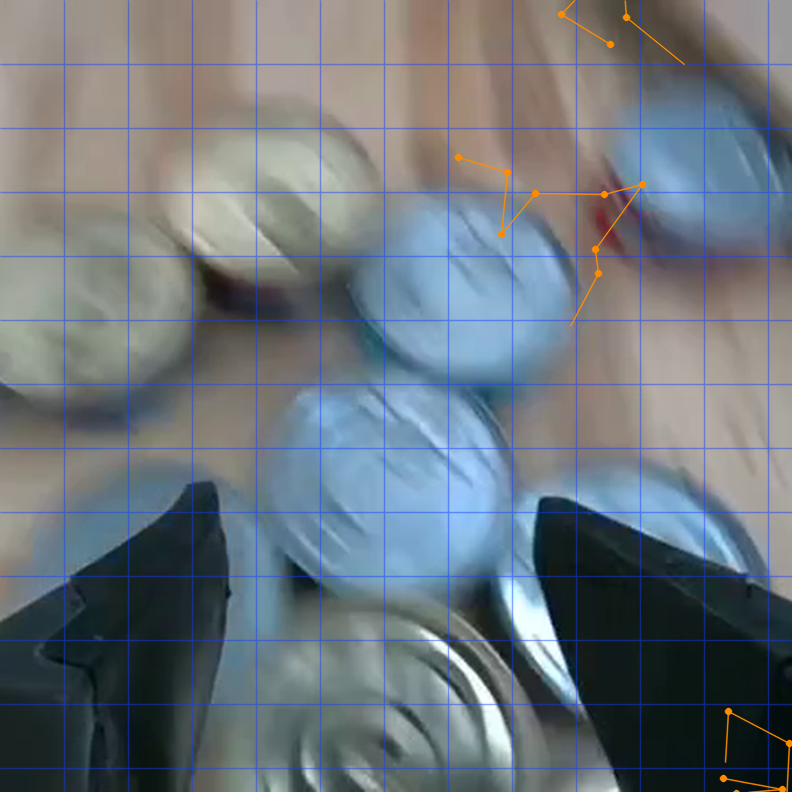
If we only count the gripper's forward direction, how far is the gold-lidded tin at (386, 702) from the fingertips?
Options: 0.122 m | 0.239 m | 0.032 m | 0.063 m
0.063 m
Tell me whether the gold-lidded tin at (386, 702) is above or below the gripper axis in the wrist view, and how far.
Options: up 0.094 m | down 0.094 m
down 0.094 m
